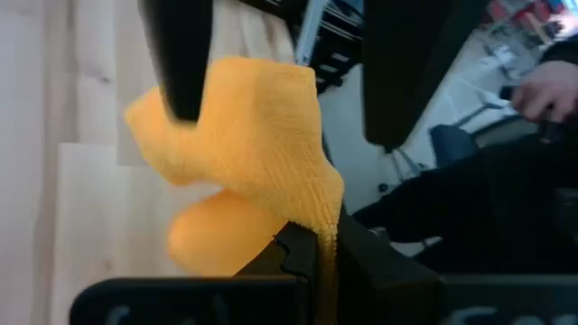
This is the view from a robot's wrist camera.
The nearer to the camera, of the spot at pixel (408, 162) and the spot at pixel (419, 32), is the spot at pixel (419, 32).
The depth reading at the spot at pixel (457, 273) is 74.9 cm.
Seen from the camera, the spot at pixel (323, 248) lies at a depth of 8.0 cm.
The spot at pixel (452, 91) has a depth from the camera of 341.9 cm.
